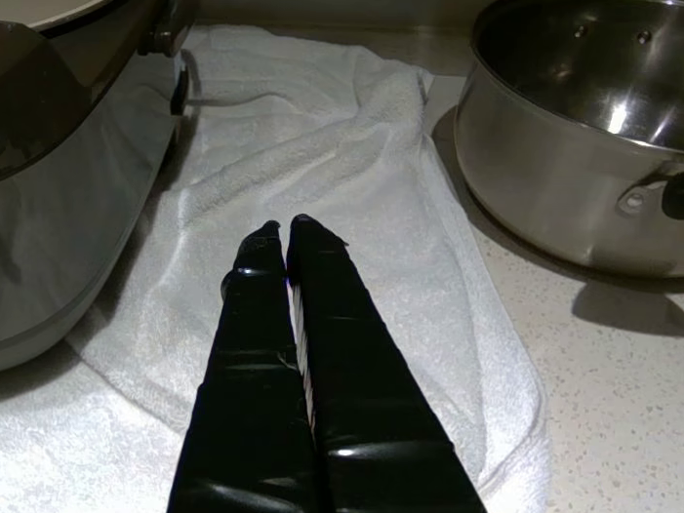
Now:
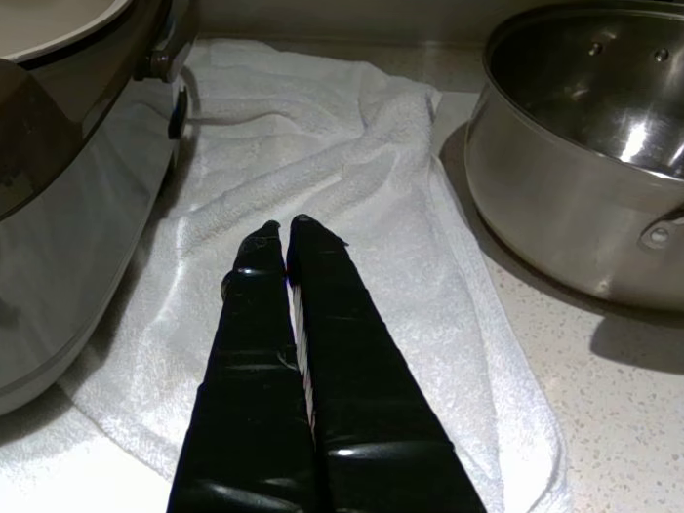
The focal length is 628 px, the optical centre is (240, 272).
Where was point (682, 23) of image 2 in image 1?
[661, 5]
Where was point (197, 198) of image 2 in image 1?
[198, 172]
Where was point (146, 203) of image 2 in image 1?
[149, 177]
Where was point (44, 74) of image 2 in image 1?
[56, 43]
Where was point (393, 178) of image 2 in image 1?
[386, 155]
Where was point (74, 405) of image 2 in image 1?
[82, 360]
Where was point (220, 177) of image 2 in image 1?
[219, 153]
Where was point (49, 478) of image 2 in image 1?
[59, 426]
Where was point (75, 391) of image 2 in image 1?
[83, 347]
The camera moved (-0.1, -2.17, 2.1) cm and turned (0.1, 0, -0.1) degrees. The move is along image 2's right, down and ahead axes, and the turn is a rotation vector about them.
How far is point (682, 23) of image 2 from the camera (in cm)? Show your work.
Match in image 1: (661, 5)
Lens distortion: too large to triangulate
Depth ≈ 47.7 cm
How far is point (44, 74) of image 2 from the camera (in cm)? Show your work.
Match in image 1: (56, 43)
Lens distortion: small
Corrected for the turn = (56, 43) rotated by (-0.1, 0, 0.1) degrees = (57, 44)
Parallax in y = 44 − 74 = -30 px
Pixels from centre = 44 − 272 = -228 px
Depth = (focal length × move down − pixels from centre × move ahead) ÷ parallax = (628 × (-2.17) − (-228) × 2.1) ÷ (-30) = (-1362.76 − (-478.8)) ÷ (-30) = -883.96 ÷ (-30) = 29.5 cm
